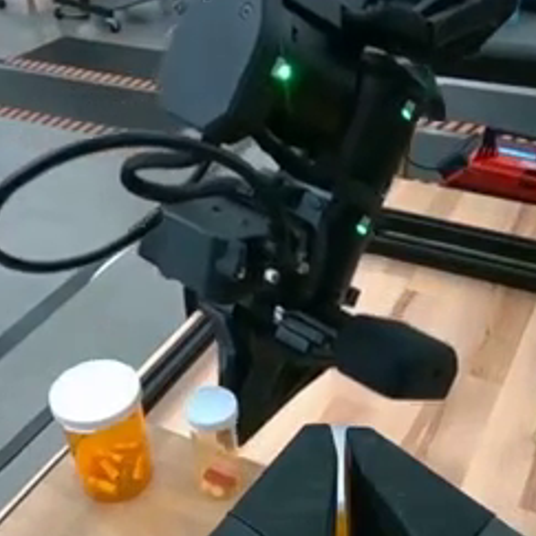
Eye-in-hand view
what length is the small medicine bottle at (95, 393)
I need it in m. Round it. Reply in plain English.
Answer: I'd put the small medicine bottle at (95, 393) at 0.07 m.
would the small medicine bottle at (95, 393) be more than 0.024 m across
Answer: yes
